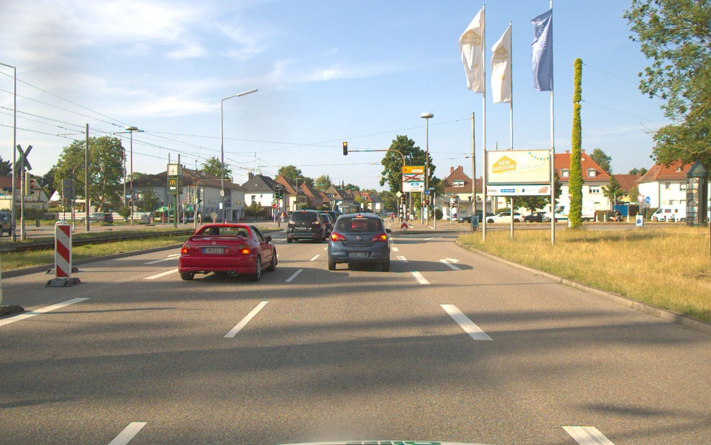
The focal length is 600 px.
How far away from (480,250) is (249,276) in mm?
14154

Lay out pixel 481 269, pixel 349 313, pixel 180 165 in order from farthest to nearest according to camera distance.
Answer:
pixel 180 165 > pixel 481 269 > pixel 349 313

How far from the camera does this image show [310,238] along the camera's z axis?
3063 centimetres

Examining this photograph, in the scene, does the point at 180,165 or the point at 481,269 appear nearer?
the point at 481,269

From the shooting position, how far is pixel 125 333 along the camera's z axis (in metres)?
7.55

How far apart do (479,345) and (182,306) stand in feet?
16.6

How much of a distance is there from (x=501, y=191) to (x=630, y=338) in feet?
71.6

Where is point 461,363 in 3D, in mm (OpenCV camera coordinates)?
(1054, 1449, 6299)

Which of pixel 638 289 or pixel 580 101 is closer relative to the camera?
pixel 638 289

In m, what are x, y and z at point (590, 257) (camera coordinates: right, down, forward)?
(7.86, 1.25, 20.48)

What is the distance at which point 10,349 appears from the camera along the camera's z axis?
21.8ft

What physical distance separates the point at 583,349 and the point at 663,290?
220 inches

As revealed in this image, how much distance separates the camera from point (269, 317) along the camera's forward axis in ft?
29.0

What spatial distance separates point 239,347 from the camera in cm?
679

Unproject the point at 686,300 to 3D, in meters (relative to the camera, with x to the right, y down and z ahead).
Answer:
(5.56, 1.33, 10.22)

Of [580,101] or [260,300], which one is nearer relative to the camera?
[260,300]

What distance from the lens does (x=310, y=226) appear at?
30.2 m

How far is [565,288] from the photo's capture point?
42.7 ft

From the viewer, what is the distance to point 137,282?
12865 mm

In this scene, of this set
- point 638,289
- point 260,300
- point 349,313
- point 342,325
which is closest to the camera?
point 342,325

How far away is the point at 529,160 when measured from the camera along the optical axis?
2896 cm

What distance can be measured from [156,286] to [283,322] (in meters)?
4.85

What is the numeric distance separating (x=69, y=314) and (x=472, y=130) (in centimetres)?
4669
